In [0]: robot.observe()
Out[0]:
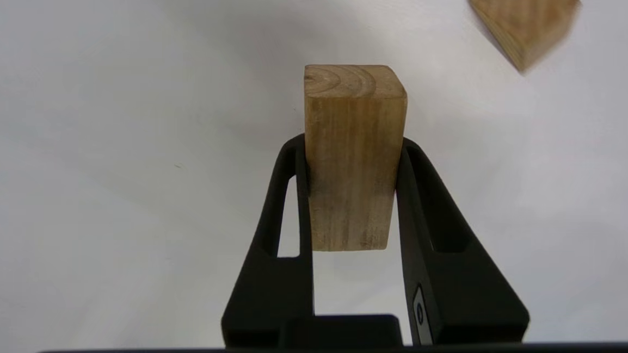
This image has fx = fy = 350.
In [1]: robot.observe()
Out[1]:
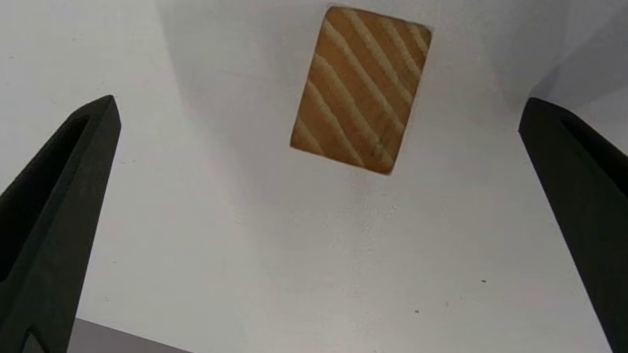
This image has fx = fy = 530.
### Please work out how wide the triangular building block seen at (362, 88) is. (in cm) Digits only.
2.5

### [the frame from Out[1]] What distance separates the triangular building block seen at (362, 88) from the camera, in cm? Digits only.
12.4

